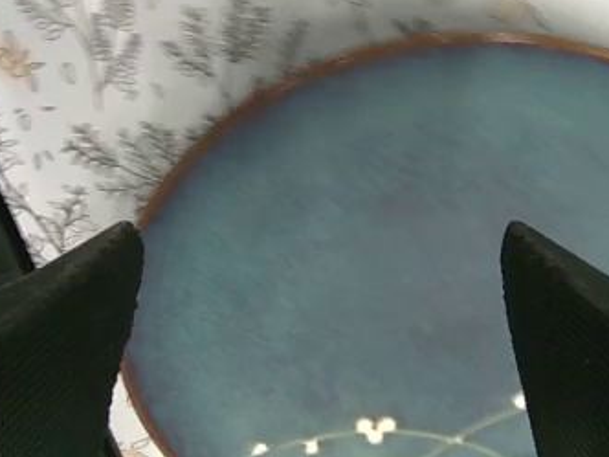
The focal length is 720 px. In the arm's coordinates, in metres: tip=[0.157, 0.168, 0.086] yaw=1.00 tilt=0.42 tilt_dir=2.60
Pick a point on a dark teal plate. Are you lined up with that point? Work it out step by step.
Dark teal plate: at (321, 369)
Where the gripper would land: (324, 109)
Error right in the image ≈ 0.000 m
Error up in the image ≈ -0.101 m
Image right, in the arm's axes = (cos(yaw), sin(yaw)) = (cos(1.00), sin(1.00)) = (0.540, 0.841)
Image up, in the arm's axes = (-sin(yaw), cos(yaw)) = (-0.841, 0.540)
Move = error right × image right + error up × image up = 0.000 × (0.540, 0.841) + (-0.101) × (-0.841, 0.540) = (0.085, -0.055) m
Goal = tip + move = (0.157, 0.168) + (0.085, -0.055) = (0.242, 0.113) m
Length of the move = √(0.085² + (-0.055)²) = 0.101 m
Lined up (within 0.02 m)? 0.101 ≥ 0.02, so no
